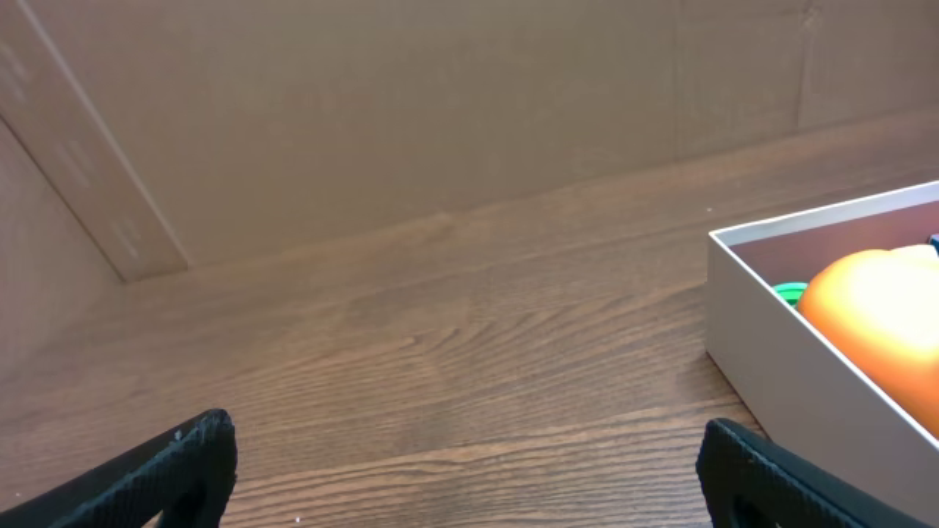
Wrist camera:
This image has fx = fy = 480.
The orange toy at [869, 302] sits 214 mm from the gripper's fingertips.
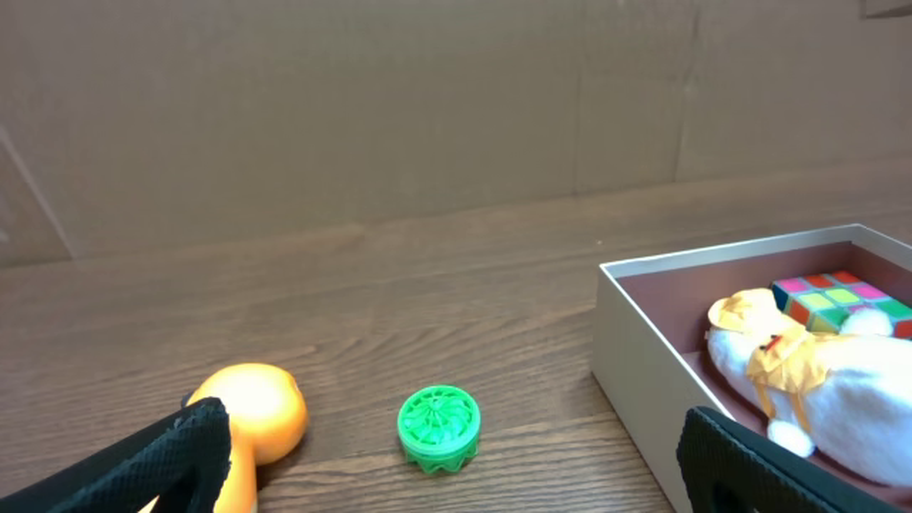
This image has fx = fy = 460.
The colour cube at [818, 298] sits 315 mm from the gripper's fingertips.
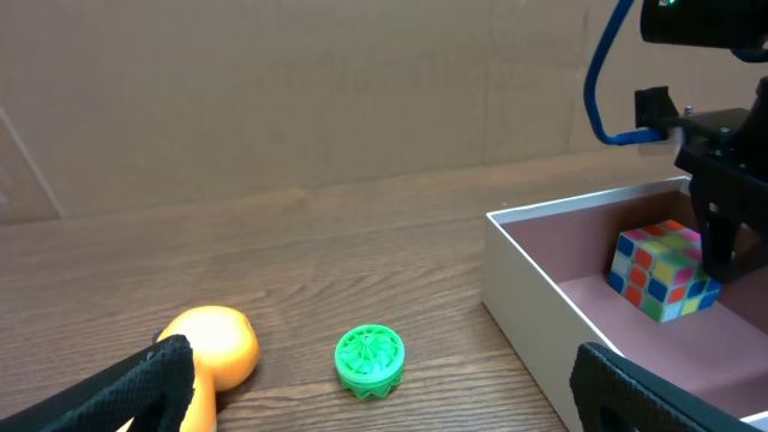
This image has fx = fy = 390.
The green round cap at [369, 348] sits 199 mm from the gripper's fingertips.
